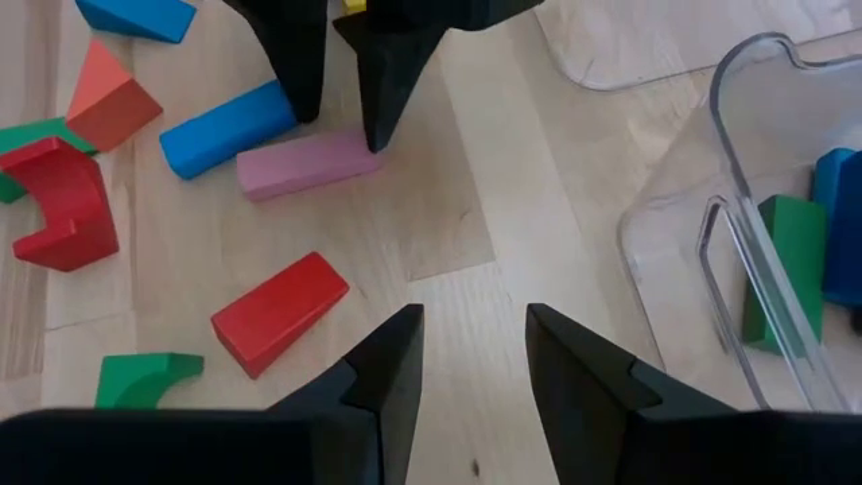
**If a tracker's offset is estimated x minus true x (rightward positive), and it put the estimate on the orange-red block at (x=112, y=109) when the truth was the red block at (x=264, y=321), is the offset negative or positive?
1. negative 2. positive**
1

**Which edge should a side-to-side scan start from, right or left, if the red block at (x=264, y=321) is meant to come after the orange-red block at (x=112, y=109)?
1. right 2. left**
2

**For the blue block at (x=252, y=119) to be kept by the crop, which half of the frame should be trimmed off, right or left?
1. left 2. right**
2

